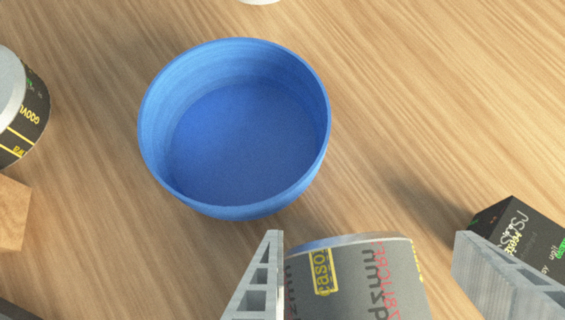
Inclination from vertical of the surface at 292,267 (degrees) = 34°
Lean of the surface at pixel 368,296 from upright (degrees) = 87°
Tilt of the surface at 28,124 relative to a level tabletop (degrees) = 90°
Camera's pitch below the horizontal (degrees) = 68°
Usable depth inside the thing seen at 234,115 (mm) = 40 mm
